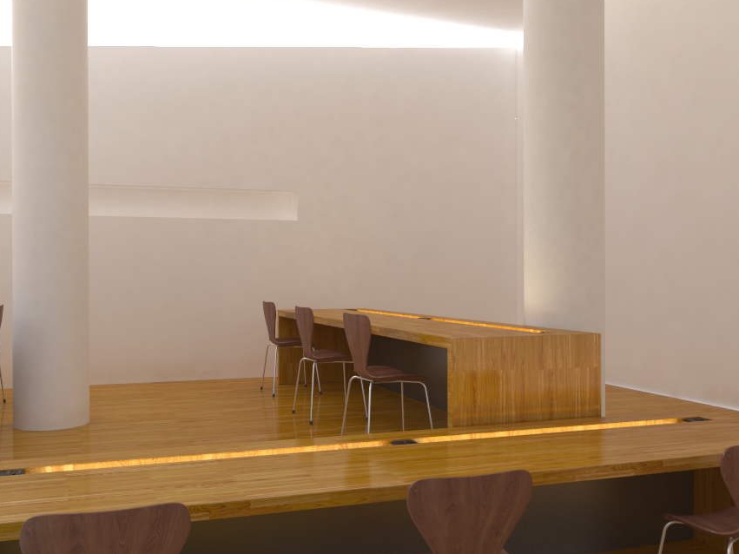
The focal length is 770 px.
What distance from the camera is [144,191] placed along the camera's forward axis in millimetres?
6591

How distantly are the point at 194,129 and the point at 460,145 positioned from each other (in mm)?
2525

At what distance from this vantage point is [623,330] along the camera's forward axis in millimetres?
6141

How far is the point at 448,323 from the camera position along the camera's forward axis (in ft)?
14.3

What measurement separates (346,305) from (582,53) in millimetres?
3530

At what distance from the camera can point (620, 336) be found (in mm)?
6170

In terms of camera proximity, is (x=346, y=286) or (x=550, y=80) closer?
(x=550, y=80)

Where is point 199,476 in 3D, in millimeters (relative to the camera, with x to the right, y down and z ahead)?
(-549, 643, 2466)

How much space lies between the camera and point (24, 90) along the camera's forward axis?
4362mm

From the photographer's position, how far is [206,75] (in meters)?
6.56

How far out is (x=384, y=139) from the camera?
7.13 meters

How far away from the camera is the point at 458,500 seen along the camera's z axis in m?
2.13

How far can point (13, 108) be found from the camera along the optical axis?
4422 millimetres

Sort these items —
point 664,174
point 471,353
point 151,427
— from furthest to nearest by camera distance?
point 664,174
point 151,427
point 471,353

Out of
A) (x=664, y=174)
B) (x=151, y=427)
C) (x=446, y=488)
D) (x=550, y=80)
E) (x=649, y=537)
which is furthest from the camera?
(x=664, y=174)

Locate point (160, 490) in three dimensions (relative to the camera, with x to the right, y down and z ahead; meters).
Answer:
(-0.63, 0.64, 2.30)

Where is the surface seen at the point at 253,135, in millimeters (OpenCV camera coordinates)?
(-1017, -1232, 6703)

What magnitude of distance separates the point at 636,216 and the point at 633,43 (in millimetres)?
1340

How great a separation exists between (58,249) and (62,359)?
64 centimetres

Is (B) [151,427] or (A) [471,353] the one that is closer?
(A) [471,353]

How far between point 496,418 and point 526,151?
158cm

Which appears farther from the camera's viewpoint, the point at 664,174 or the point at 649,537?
the point at 664,174

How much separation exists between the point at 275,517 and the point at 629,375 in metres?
3.91
